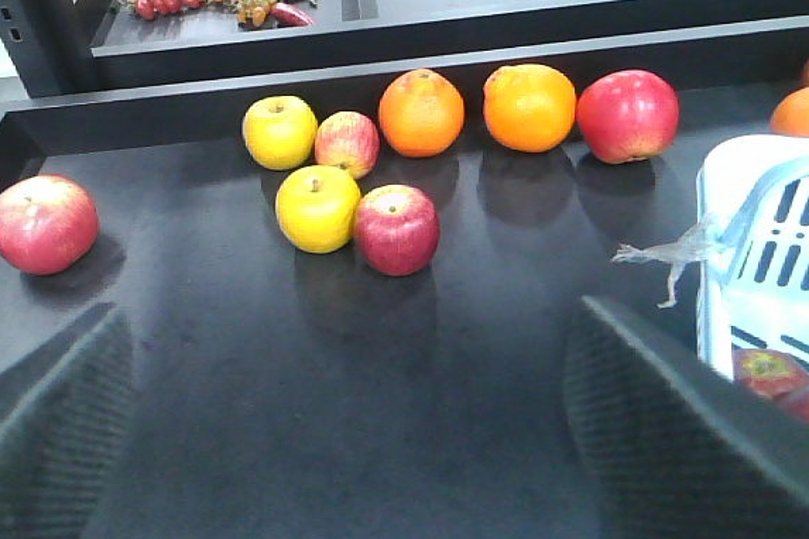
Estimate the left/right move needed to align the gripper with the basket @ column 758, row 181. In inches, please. Should be 8.8 inches to the right.
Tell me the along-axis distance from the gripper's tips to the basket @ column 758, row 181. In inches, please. Approximately 9.7 inches.
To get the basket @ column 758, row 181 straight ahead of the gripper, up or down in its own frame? Move the gripper down.
